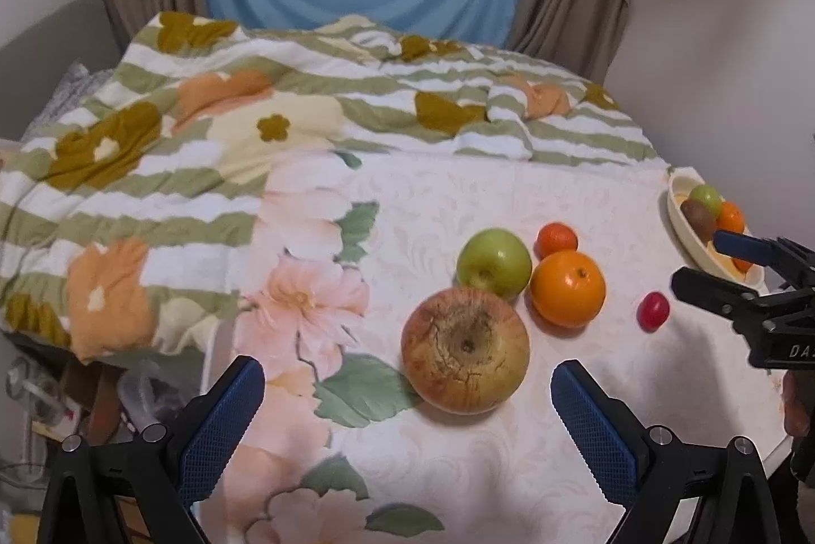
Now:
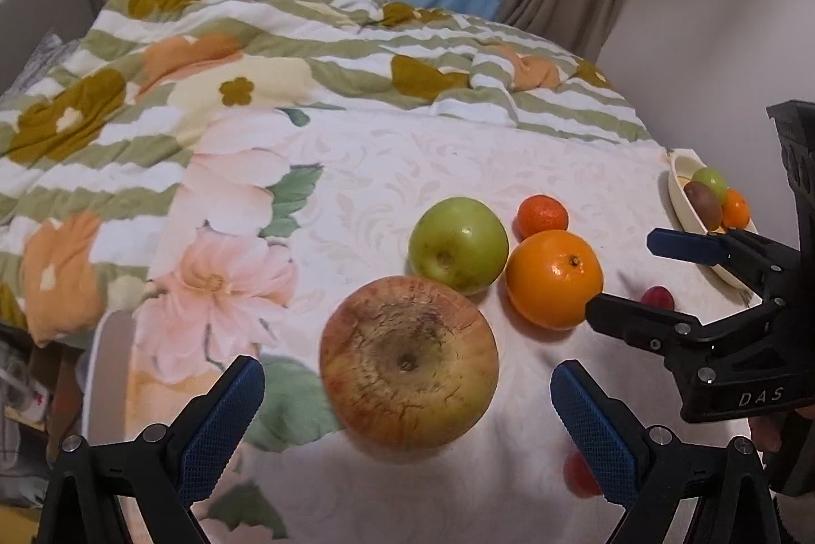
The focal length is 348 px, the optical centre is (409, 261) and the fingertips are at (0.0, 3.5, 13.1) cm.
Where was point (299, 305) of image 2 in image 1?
[373, 314]
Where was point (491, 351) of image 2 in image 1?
[525, 337]
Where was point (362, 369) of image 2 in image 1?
[438, 350]
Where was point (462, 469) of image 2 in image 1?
[505, 434]
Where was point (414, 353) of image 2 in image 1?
[472, 339]
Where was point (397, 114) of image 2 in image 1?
[432, 155]
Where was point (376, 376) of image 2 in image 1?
[448, 355]
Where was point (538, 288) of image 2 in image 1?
[556, 295]
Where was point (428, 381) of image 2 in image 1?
[483, 357]
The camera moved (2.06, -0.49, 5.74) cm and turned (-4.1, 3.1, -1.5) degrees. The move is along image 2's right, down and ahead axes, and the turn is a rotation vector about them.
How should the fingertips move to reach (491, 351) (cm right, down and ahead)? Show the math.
Same point in image 1: (525, 337)
Lens distortion: small
With the camera's turn undone = (525, 337) rotated by (4.1, -3.1, 1.5) degrees = (501, 313)
Disparity in y = 313 - 351 = -38 px
Pixels from centre = 313 - 261 = 52 px
Depth = (focal length * move down - pixels from centre * move ahead) / disparity = (348 * (-0.49) - 52 * 5.74) / (-38) = (-170.52 - 298.48) / (-38) = -469 / (-38) = 12.3 cm
Right of the camera: about 3.1 cm
Down from the camera: about 3.3 cm
Offset = (right, down, depth) - fingertips = (3.1, 3.3, 12.3) - (0.0, 3.5, 13.1) = (3.1, -0.2, -0.8) cm
Between the fingers? maybe
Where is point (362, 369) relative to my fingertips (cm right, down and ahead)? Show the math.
Same point in image 1: (438, 350)
Lens distortion: small
With the camera's turn undone = (438, 350) rotated by (4.1, -3.1, 1.5) degrees = (417, 324)
Disparity in x = 417 - 362 = 55 px
Pixels from centre = 417 - 409 = 8 px
Depth = (focal length * move right - pixels from centre * move ahead) / disparity = (348 * 2.06 - 8 * 5.74) / 55 = (716.88 - 45.92) / 55 = 670.96 / 55 = 12.2 cm
Right of the camera = (x - centre x) * depth / focal length = (362 - 409) * 12.2 / 348 = -1.6 cm
Down from the camera = (y - centre y) * depth / focal length = (369 - 261) * 12.2 / 348 = 3.8 cm
Offset = (right, down, depth) - fingertips = (-1.6, 3.8, 12.2) - (0.0, 3.5, 13.1) = (-1.6, 0.3, -0.9) cm
Between the fingers? yes
